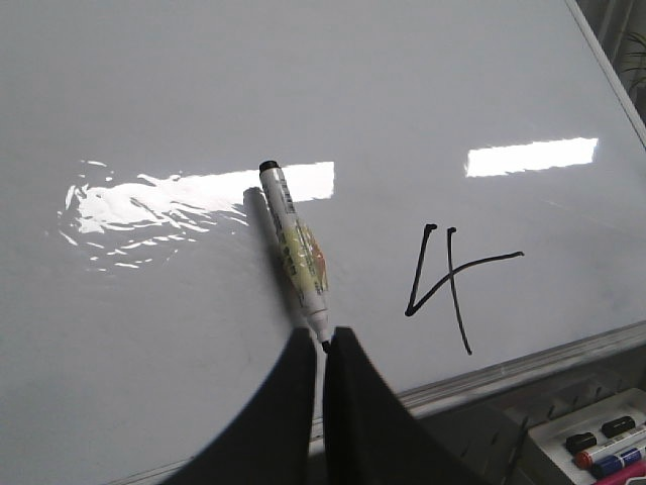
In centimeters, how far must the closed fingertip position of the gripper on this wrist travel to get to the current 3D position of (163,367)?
18.3

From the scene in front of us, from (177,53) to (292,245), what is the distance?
16.2cm

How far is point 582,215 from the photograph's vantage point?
1.524 feet

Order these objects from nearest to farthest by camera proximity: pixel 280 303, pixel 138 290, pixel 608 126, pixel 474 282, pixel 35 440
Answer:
pixel 35 440
pixel 138 290
pixel 280 303
pixel 474 282
pixel 608 126

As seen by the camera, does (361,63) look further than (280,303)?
Yes

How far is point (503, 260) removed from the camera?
403 mm

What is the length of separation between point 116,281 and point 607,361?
15.54 inches

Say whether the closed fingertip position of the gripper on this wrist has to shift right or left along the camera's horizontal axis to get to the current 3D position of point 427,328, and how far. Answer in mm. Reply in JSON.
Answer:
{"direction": "right", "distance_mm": 73}

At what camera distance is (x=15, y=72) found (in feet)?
0.993

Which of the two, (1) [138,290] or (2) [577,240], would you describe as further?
(2) [577,240]

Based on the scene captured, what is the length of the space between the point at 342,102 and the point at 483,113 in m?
0.148

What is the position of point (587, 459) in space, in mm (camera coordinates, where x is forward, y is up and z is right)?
(512, -241, 269)

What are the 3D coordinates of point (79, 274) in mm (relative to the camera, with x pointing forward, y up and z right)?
(272, -28, -133)

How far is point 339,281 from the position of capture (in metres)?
0.335

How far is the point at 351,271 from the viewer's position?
13.44 inches

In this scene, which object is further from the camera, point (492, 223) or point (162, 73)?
point (492, 223)

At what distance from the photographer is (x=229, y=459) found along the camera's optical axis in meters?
0.065

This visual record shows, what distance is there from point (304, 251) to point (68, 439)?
0.159m

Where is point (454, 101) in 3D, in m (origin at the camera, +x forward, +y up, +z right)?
(0.452, 0.109, 0.119)

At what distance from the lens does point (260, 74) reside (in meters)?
0.375

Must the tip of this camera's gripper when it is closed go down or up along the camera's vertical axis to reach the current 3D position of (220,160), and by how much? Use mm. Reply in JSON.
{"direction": "up", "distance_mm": 75}

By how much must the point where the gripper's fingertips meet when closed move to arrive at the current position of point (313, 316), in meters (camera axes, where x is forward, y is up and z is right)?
(0.195, -0.026, -0.006)

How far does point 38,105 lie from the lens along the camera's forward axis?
11.81 inches

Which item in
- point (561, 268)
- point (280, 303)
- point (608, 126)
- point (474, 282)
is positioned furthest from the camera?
point (608, 126)

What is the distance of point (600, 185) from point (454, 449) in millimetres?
289

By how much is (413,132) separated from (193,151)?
0.606ft

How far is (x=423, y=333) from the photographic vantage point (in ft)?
1.133
